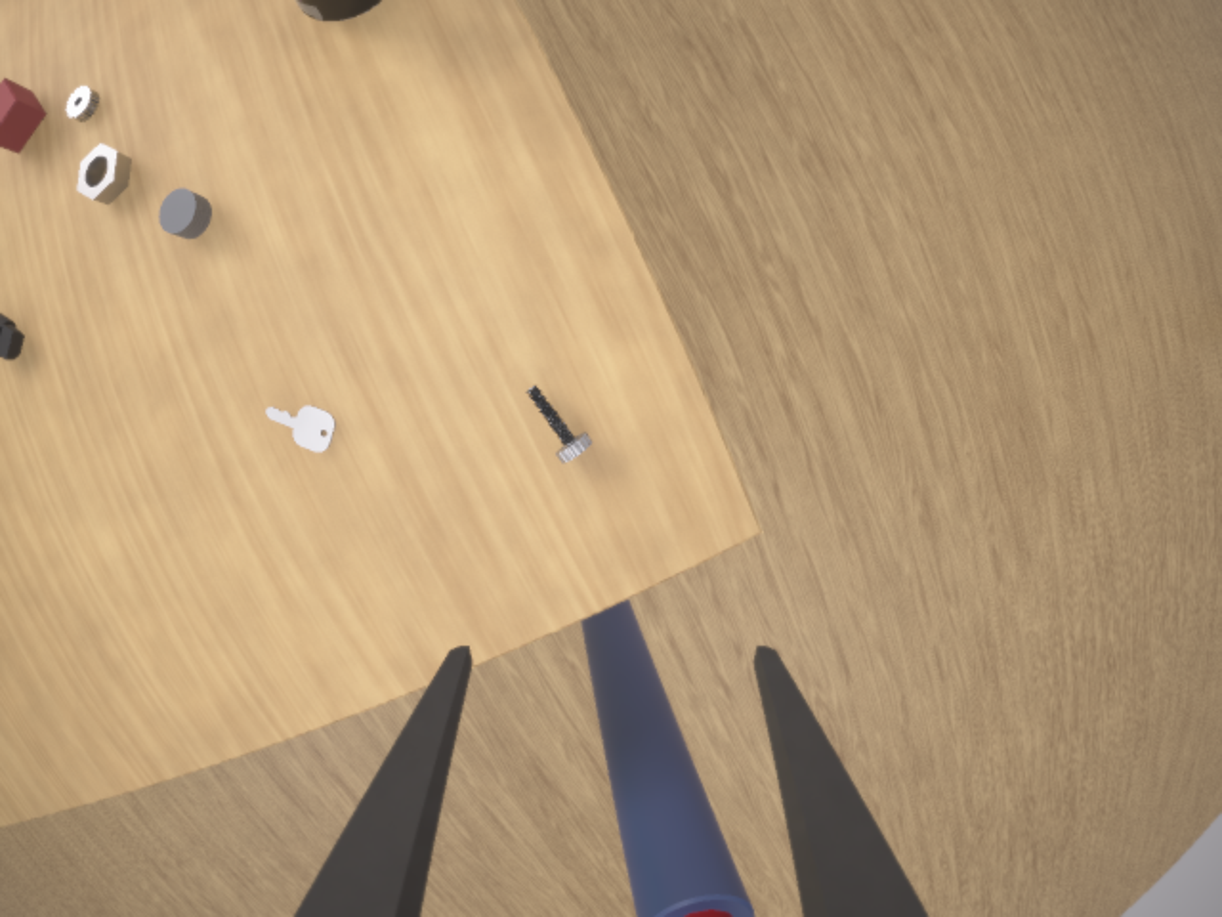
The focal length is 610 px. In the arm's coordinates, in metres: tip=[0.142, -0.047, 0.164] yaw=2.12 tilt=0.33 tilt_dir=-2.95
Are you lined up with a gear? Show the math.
Gear: pixel (83, 104)
Spot straight below the gripper: (566, 473)
Gap right in the picture ≈ -0.318 m
Gap up in the picture ≈ 0.243 m
Picture right, in the arm's axes = (cos(yaw), sin(yaw)) = (cos(2.12), sin(2.12)) = (-0.522, 0.853)
Picture up, in the arm's axes = (-sin(yaw), cos(yaw)) = (-0.853, -0.522)
Move = gap right × picture right + gap up × picture up = -0.318 × (-0.522, 0.853) + 0.243 × (-0.853, -0.522) = (-0.041, -0.398) m
New position = tip + move = (0.142, -0.047) + (-0.041, -0.398) = (0.101, -0.445) m
Distance to move = √((-0.041)² + (-0.398)²) = 0.400 m
Lined up (within 0.02 m)? 0.400 ≥ 0.02, so no
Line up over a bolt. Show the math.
Bolt: pixel (560, 428)
Spot straight below the gripper: (566, 473)
Gap right in the picture ≈ -0.004 m
Gap up in the picture ≈ 0.025 m
Picture right, in the arm's axes = (cos(yaw), sin(yaw)) = (cos(2.12), sin(2.12)) = (-0.522, 0.853)
Picture up, in the arm's axes = (-sin(yaw), cos(yaw)) = (-0.853, -0.522)
Move = gap right × picture right + gap up × picture up = -0.004 × (-0.522, 0.853) + 0.025 × (-0.853, -0.522) = (-0.019, -0.016) m
New position = tip + move = (0.142, -0.047) + (-0.019, -0.016) = (0.123, -0.063) m
Distance to move = √((-0.019)² + (-0.016)²) = 0.025 m
Lined up before the move (within 0.02 m)? 0.025 ≥ 0.02, so no
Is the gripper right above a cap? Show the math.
Cap: pixel (186, 214)
Spot straight below the gripper: (566, 473)
Gap right in the picture ≈ -0.211 m
Gap up in the picture ≈ 0.146 m
Picture right, in the arm's axes = (cos(yaw), sin(yaw)) = (cos(2.12), sin(2.12)) = (-0.522, 0.853)
Picture up, in the arm's axes = (-sin(yaw), cos(yaw)) = (-0.853, -0.522)
Move = gap right × picture right + gap up × picture up = -0.211 × (-0.522, 0.853) + 0.146 × (-0.853, -0.522) = (-0.014, -0.256) m
New position = tip + move = (0.142, -0.047) + (-0.014, -0.256) = (0.128, -0.303) m
Distance to move = √((-0.014)² + (-0.256)²) = 0.256 m
Lined up (within 0.02 m)? 0.256 ≥ 0.02, so no
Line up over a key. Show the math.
Key: pixel (308, 426)
Spot straight below the gripper: (566, 473)
Gap right in the picture ≈ -0.139 m
Gap up in the picture ≈ 0.028 m
Picture right, in the arm's axes = (cos(yaw), sin(yaw)) = (cos(2.12), sin(2.12)) = (-0.522, 0.853)
Picture up, in the arm's axes = (-sin(yaw), cos(yaw)) = (-0.853, -0.522)
Move = gap right × picture right + gap up × picture up = -0.139 × (-0.522, 0.853) + 0.028 × (-0.853, -0.522) = (0.049, -0.133) m
New position = tip + move = (0.142, -0.047) + (0.049, -0.133) = (0.191, -0.180) m
Distance to move = √(0.049² + (-0.133)²) = 0.142 m
Lined up before the move (within 0.02 m)? 0.142 ≥ 0.02, so no
